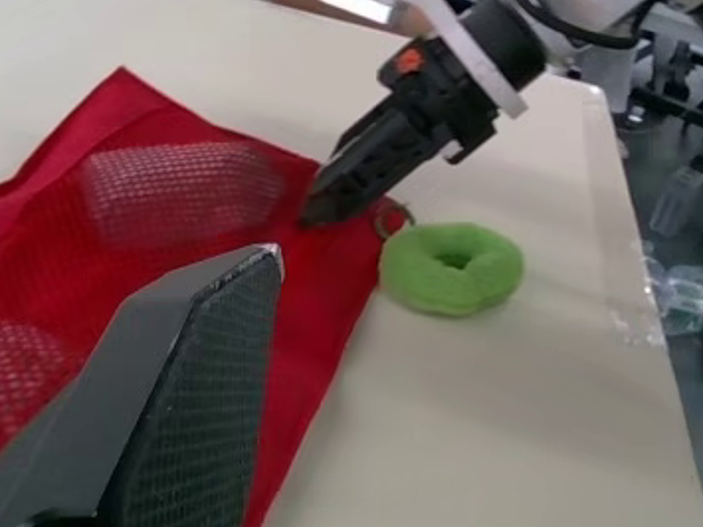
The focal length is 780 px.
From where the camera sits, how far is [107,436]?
64mm

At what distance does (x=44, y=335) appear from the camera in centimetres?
28.6

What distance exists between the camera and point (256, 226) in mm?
371

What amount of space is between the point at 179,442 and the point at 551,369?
294mm

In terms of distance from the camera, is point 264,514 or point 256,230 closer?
point 264,514

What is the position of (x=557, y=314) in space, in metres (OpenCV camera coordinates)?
(0.101, 0.025, 0.378)

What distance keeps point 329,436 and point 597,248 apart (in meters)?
0.218

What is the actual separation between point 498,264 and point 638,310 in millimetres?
81

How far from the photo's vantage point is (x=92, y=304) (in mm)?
308

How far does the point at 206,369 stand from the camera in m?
0.078

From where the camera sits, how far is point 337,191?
1.211 ft

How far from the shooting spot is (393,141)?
358mm

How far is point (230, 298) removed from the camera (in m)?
0.087

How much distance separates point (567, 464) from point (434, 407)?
5.6 centimetres

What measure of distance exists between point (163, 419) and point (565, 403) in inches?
11.20

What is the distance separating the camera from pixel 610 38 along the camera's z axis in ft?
1.104

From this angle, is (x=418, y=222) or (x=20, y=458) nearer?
(x=20, y=458)

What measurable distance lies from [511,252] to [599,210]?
11.4 cm

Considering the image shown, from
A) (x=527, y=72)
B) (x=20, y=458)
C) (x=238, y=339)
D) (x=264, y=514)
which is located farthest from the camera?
(x=527, y=72)

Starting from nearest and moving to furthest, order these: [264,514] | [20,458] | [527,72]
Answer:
[20,458] < [264,514] < [527,72]

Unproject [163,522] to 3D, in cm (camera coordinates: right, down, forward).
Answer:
(-1.5, 2.1, 6.8)

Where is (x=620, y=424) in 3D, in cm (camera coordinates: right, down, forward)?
(11.3, 6.8, 32.4)

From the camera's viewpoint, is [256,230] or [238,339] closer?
[238,339]
